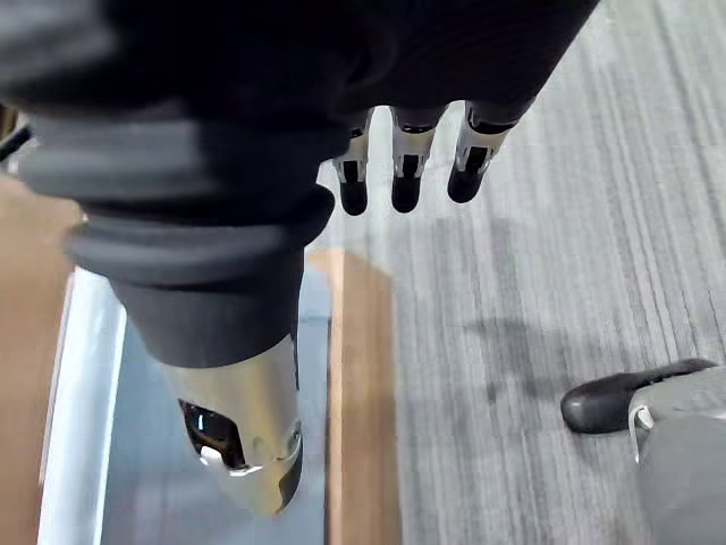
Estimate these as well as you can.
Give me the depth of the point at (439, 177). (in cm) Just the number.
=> 64.6
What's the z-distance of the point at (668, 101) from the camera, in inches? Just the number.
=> 20.2
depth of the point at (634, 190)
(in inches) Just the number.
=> 20.2
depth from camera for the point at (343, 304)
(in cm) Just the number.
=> 51.6
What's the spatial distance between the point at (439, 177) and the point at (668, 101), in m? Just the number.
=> 0.351
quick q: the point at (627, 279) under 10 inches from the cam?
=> no
